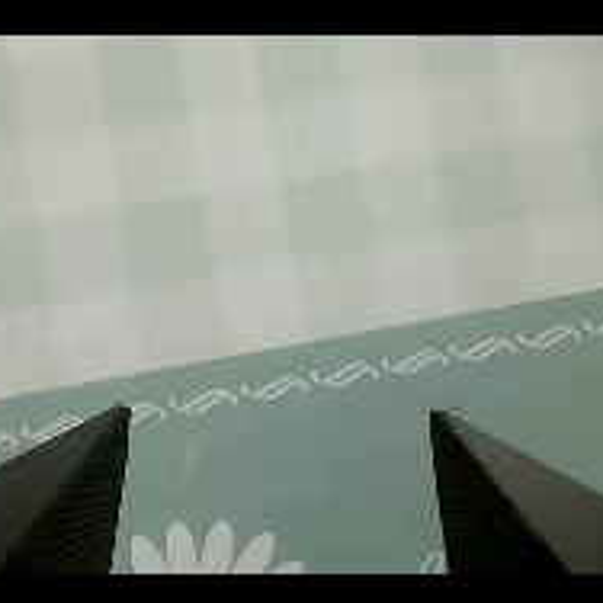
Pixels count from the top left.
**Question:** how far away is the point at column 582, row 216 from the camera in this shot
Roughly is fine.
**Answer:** 15 in.

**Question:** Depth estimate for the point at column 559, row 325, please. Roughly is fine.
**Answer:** 15 in.

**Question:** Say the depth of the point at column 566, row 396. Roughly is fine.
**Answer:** 15 in.

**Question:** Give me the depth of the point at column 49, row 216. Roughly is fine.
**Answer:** 14 in.

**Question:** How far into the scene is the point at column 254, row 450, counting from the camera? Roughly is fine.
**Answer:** 15 in.

